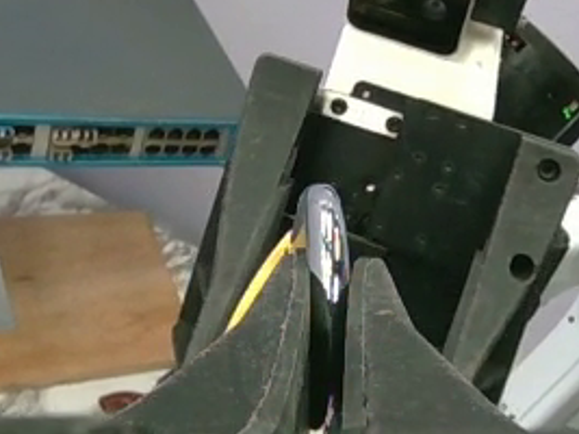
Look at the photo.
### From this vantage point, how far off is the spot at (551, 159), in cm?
Roughly 26.3 cm from the viewpoint.

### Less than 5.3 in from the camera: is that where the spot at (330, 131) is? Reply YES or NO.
NO

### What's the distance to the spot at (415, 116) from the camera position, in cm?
Depth: 27.7 cm.

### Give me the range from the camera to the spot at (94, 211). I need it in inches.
I'd say 38.9 in.

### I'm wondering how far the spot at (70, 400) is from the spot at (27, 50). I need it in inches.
~13.0 in

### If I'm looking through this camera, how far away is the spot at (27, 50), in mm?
It's about 637 mm away.

